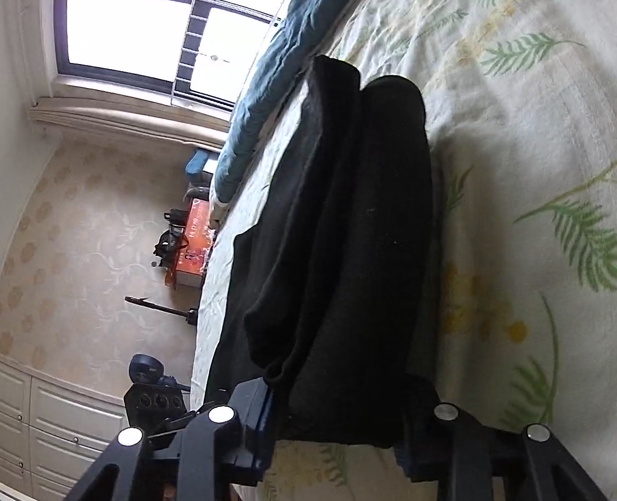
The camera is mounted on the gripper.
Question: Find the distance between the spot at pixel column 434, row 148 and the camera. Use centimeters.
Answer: Approximately 14.6 cm.

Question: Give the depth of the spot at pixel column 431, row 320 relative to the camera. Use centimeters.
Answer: Approximately 11.3 cm.

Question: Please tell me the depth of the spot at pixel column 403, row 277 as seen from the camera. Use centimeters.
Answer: Approximately 9.3 cm.

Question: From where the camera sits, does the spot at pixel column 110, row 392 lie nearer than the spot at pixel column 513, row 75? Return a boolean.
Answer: False

